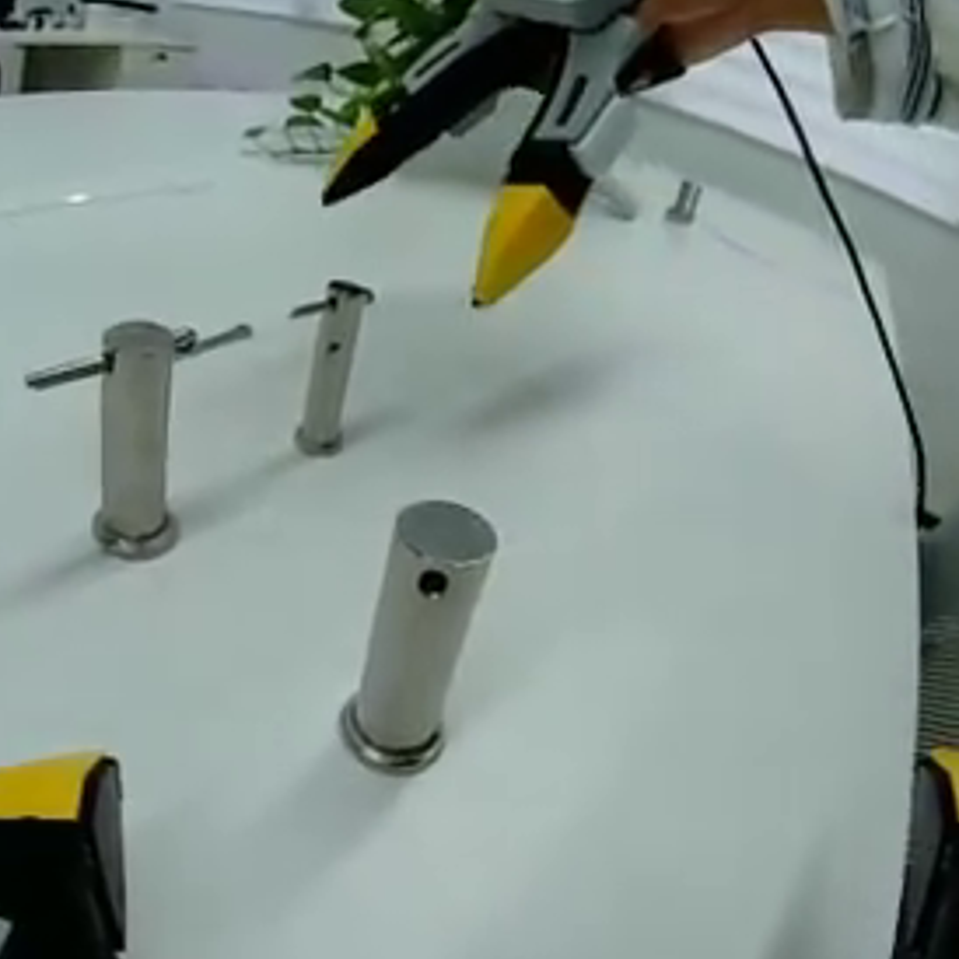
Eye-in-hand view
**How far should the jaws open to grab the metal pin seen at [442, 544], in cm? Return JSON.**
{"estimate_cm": 1.8}

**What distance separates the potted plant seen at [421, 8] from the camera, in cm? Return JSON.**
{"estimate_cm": 73.6}

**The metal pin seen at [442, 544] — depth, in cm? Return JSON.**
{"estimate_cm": 13.6}

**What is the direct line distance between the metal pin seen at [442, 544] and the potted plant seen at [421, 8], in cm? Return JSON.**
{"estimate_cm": 79.6}

